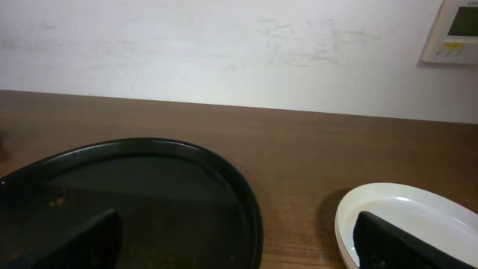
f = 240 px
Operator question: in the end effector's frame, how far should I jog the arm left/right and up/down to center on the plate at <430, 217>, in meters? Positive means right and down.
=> [0.252, 0.158]
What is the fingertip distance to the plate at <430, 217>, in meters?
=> 0.342
